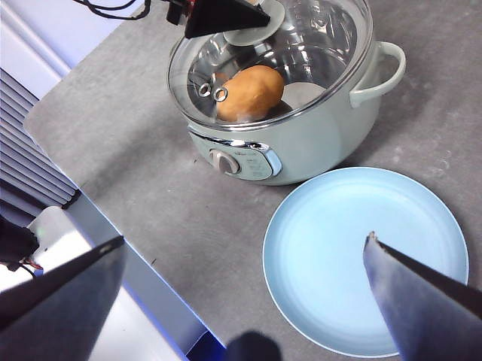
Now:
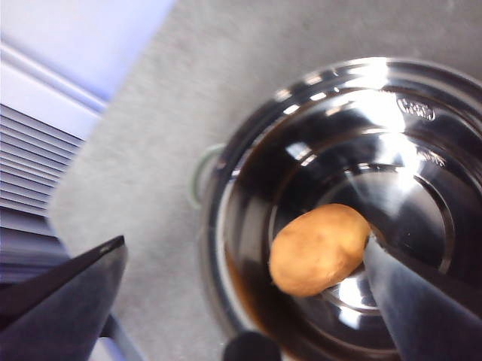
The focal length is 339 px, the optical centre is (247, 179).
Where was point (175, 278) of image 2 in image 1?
[138, 156]
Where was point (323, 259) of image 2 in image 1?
[251, 86]
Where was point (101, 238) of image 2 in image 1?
[74, 135]
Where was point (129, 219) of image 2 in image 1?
[103, 121]
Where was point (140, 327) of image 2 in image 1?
[101, 191]
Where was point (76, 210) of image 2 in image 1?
[53, 119]
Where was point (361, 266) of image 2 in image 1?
[275, 111]
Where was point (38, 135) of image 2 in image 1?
[8, 93]
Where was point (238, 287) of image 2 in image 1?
[195, 102]
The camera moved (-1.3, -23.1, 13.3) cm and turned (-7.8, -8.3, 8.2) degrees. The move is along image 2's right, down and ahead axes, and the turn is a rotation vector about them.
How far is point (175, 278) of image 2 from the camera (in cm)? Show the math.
In image 1: (138, 156)
Lens distortion: small
Corrected for the turn = (138, 156) rotated by (7.8, 8.3, -8.2) degrees = (183, 123)
Disparity in y = 123 - 278 = -155 px
Pixels from centre = 123 - 179 = -56 px
Depth = (focal length * move down - pixels from centre * move ahead) / disparity = (339 * (-23.1) - (-56) * 13.3) / (-155) = (-7830.9 - (-744.8)) / (-155) = -7086.1 / (-155) = 45.7 cm
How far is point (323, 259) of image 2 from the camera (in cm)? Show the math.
In image 1: (251, 86)
Lens distortion: small
Corrected for the turn = (251, 86) rotated by (7.8, 8.3, -8.2) degrees = (284, 30)
Disparity in y = 30 - 259 = -229 px
Pixels from centre = 30 - 179 = -149 px
Depth = (focal length * move down - pixels from centre * move ahead) / disparity = (339 * (-23.1) - (-149) * 13.3) / (-229) = (-7830.9 - (-1981.7)) / (-229) = -5849.2 / (-229) = 25.5 cm
